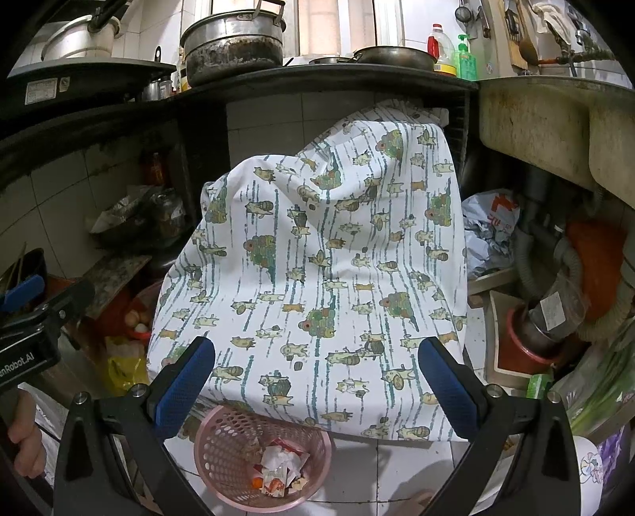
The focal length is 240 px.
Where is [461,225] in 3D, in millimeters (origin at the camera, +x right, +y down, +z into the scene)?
(321, -93, 469)

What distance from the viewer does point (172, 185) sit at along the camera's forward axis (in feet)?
2.196

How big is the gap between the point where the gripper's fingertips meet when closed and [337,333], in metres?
0.291

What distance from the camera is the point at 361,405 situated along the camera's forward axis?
0.962ft

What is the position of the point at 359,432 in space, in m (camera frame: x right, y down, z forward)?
(0.065, 0.252, 0.307)

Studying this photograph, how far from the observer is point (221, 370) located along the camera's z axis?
33.9cm

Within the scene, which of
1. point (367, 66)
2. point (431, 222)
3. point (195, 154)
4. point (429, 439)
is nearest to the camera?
point (429, 439)

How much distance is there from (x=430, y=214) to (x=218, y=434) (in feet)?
2.181

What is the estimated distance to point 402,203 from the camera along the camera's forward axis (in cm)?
49.9

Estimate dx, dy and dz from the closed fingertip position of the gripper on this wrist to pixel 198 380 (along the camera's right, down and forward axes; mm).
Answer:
(-53, 13, -40)

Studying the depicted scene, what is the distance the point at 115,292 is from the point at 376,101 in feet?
3.331

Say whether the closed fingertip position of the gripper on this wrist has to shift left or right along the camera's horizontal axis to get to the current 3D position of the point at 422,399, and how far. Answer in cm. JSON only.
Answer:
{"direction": "right", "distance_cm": 14.7}

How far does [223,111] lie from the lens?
72.3 cm

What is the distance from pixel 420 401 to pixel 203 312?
423 millimetres

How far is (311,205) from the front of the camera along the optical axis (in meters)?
0.437

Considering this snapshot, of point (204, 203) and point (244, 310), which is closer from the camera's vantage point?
point (244, 310)

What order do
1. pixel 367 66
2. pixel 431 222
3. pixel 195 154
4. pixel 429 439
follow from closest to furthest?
pixel 429 439 < pixel 367 66 < pixel 431 222 < pixel 195 154

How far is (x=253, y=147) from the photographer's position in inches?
32.26

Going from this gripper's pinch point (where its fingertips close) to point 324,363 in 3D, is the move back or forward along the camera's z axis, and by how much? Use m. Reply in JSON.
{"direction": "forward", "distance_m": 0.225}

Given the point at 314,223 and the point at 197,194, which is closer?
the point at 314,223

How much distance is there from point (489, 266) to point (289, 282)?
56.5cm

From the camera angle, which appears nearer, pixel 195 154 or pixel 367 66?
pixel 367 66

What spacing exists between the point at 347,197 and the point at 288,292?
22.6 centimetres

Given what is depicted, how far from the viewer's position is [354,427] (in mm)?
303

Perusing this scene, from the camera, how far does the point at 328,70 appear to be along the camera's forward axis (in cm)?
39.3

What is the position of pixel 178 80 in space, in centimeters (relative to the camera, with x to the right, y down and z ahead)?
(-45.3, -60.8, 51.9)

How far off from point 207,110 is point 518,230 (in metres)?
0.997
